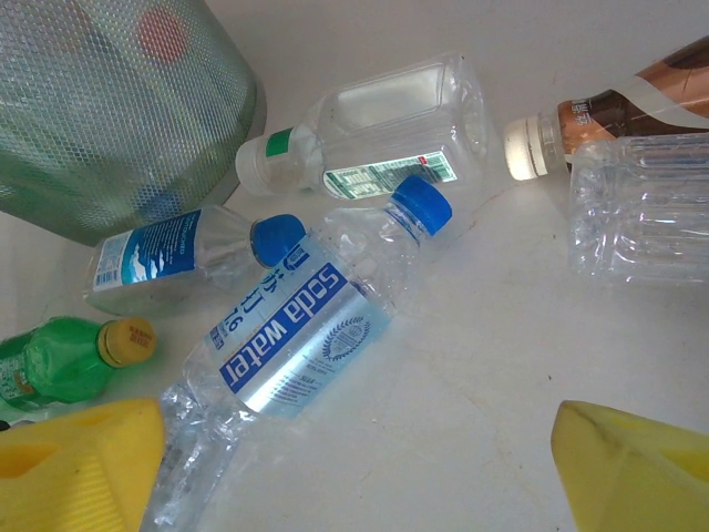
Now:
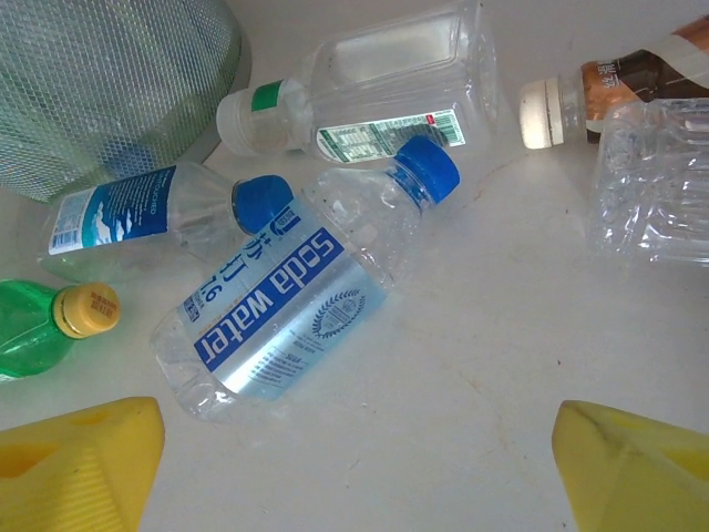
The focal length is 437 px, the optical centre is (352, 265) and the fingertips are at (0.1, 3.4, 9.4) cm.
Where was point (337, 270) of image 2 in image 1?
[342, 300]
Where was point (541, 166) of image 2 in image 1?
[530, 195]
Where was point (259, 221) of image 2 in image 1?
[275, 255]
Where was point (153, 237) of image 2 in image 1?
[182, 274]
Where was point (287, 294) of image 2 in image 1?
[299, 322]
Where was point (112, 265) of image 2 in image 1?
[148, 300]
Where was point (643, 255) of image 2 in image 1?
[617, 277]
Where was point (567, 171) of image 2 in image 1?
[554, 199]
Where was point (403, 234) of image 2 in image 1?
[402, 264]
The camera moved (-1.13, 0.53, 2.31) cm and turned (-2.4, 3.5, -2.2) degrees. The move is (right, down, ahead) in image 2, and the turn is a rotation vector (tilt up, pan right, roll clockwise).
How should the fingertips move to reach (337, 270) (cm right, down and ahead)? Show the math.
In image 1: (342, 300)
Lens distortion: small
Corrected for the turn = (342, 300) rotated by (2.4, -3.5, 2.2) degrees = (314, 281)
Disparity in x = 314 - 337 = -23 px
Pixels from centre = 314 - 352 = -38 px
Depth = (focal length * move right - pixels from centre * move ahead) / disparity = (437 * (-1.13) - (-38) * 2.31) / (-23) = (-493.81 - (-87.78)) / (-23) = -406.03 / (-23) = 17.7 cm
Right of the camera = (x - centre x) * depth / focal length = (337 - 352) * 17.7 / 437 = -0.6 cm
Down from the camera = (y - centre y) * depth / focal length = (270 - 265) * 17.7 / 437 = 0.2 cm
Offset = (right, down, depth) - fingertips = (-0.6, 0.2, 17.7) - (0.1, 3.4, 9.4) = (-0.7, -3.2, 8.3) cm
Between the fingers? no
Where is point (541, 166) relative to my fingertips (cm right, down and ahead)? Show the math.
In image 1: (530, 195)
Lens distortion: small
Corrected for the turn = (530, 195) rotated by (2.4, -3.5, 2.2) degrees = (504, 184)
Disparity in x = 504 - 541 = -37 px
Pixels from centre = 504 - 352 = 152 px
Depth = (focal length * move right - pixels from centre * move ahead) / disparity = (437 * (-1.13) - 152 * 2.31) / (-37) = (-493.81 - 351.12) / (-37) = -844.93 / (-37) = 22.8 cm
Right of the camera = (x - centre x) * depth / focal length = (541 - 352) * 22.8 / 437 = 9.9 cm
Down from the camera = (y - centre y) * depth / focal length = (166 - 265) * 22.8 / 437 = -5.2 cm
Offset = (right, down, depth) - fingertips = (9.9, -5.2, 22.8) - (0.1, 3.4, 9.4) = (9.8, -8.6, 13.4) cm
Between the fingers? no
